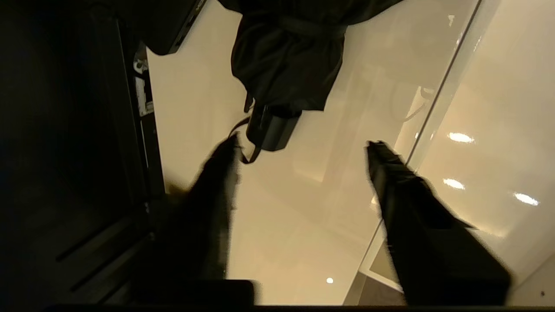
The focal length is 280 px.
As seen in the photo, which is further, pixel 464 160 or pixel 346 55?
pixel 464 160

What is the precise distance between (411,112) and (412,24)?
6.0 centimetres

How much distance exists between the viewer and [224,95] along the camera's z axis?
0.870 feet

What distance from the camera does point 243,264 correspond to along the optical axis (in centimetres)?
36.9

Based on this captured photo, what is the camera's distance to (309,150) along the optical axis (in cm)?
25.4

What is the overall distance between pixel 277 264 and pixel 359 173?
163 mm

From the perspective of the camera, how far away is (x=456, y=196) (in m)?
0.312

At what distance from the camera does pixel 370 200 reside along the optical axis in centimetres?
25.0

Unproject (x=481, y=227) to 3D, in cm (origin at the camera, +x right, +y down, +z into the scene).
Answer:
(22.8, 7.6, 31.7)

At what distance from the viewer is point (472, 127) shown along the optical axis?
27.5 centimetres

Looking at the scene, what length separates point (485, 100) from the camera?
0.261 meters

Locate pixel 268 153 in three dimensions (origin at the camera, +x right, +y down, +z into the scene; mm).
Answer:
(-11, -6, 274)

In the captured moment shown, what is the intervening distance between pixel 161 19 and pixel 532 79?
0.318m

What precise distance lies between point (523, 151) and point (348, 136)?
181 millimetres

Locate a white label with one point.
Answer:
(142,95)

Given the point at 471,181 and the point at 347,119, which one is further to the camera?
the point at 471,181

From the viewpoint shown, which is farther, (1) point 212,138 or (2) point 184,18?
(1) point 212,138

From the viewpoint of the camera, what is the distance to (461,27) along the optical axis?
0.566ft
